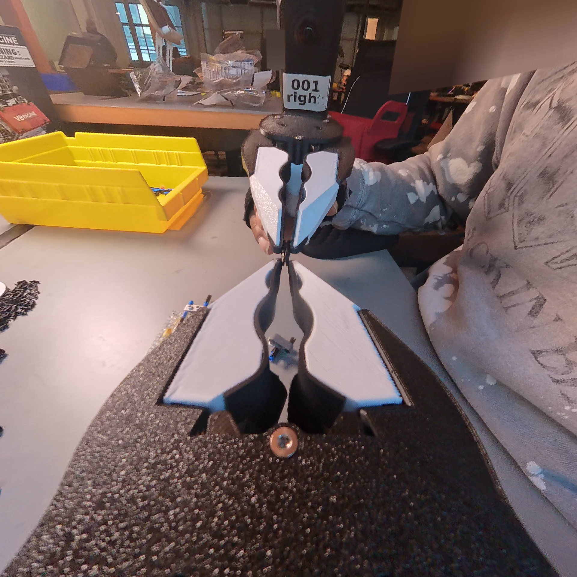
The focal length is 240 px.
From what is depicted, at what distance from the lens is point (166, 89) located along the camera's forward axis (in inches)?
24.16

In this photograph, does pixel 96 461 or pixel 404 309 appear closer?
pixel 96 461

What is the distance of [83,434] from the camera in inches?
7.07

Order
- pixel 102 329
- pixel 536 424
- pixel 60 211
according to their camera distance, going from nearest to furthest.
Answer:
pixel 536 424 → pixel 102 329 → pixel 60 211

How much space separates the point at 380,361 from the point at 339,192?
162mm

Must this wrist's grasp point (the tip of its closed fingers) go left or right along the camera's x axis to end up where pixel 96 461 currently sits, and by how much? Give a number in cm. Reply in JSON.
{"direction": "left", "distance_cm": 4.1}

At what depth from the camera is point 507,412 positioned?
0.591ft

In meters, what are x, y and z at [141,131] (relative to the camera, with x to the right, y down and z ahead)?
(-0.349, -0.372, 0.574)

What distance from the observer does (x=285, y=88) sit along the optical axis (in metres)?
0.206

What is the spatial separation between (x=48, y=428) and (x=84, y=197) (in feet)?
1.052

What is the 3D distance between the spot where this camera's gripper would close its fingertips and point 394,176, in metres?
0.256

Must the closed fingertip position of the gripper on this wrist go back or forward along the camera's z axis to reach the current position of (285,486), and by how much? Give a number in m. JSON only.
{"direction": "back", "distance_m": 0.107}

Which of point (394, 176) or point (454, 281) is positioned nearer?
point (454, 281)

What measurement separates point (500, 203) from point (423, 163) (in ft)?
0.512

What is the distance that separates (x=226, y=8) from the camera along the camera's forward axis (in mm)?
4665

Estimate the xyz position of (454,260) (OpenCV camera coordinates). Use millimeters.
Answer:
(218, -36, 318)

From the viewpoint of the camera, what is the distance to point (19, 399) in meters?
0.196

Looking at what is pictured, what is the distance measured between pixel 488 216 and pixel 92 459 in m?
0.321

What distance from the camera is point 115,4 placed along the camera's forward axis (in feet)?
12.566

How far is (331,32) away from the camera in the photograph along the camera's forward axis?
0.550 feet

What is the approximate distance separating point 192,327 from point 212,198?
1.648ft

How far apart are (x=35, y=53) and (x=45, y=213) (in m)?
3.933

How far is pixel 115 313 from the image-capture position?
0.882ft

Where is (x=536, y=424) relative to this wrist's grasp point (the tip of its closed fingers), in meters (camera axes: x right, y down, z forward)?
(0.172, 0.108, 0.015)

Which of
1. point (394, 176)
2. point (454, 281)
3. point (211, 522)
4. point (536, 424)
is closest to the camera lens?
point (211, 522)

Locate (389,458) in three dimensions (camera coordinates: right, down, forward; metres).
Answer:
(0.021, 0.035, 0.050)

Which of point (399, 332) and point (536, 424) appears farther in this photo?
point (399, 332)
